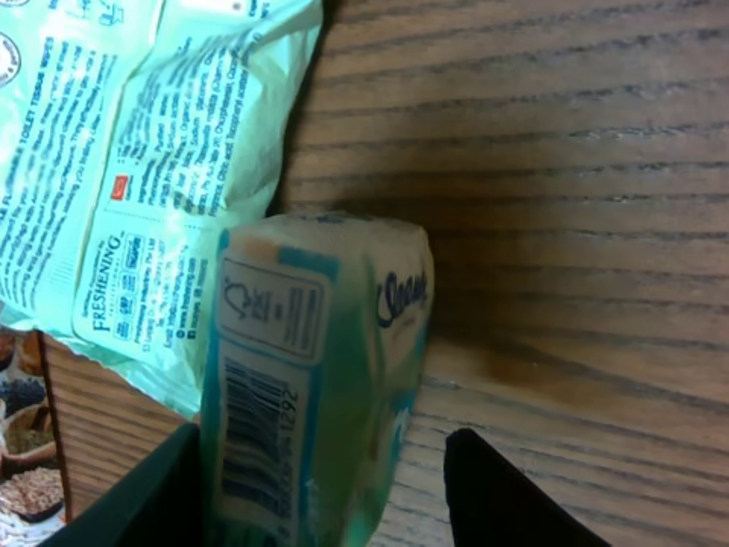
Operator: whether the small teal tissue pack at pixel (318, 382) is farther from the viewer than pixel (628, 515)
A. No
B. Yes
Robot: A. No
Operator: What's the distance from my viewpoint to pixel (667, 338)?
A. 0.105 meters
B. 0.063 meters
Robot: A. 0.105 meters
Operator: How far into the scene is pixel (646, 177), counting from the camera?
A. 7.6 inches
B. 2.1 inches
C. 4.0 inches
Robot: C. 4.0 inches
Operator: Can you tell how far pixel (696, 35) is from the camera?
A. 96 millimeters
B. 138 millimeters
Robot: A. 96 millimeters
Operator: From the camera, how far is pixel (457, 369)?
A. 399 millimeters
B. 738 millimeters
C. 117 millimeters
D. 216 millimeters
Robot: C. 117 millimeters
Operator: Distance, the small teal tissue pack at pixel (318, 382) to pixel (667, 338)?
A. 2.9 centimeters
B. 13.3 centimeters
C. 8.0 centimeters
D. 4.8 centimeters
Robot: C. 8.0 centimeters
